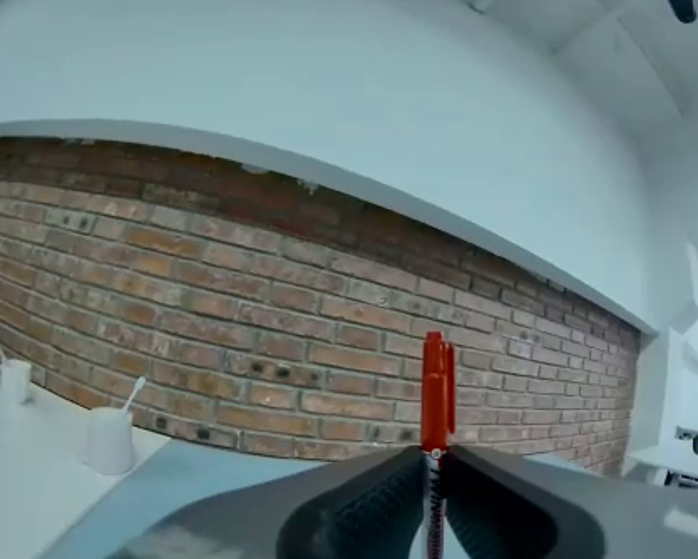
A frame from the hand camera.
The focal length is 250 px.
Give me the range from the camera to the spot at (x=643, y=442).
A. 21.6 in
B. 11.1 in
A
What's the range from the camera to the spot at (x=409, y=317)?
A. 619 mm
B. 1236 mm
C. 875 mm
A
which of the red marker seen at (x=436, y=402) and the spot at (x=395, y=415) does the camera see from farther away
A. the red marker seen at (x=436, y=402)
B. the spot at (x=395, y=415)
B
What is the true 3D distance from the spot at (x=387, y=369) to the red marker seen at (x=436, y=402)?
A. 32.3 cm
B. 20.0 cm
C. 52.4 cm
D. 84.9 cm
C
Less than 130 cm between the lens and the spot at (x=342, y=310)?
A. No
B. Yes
B
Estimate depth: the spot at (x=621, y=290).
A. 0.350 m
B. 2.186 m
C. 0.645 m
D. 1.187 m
C
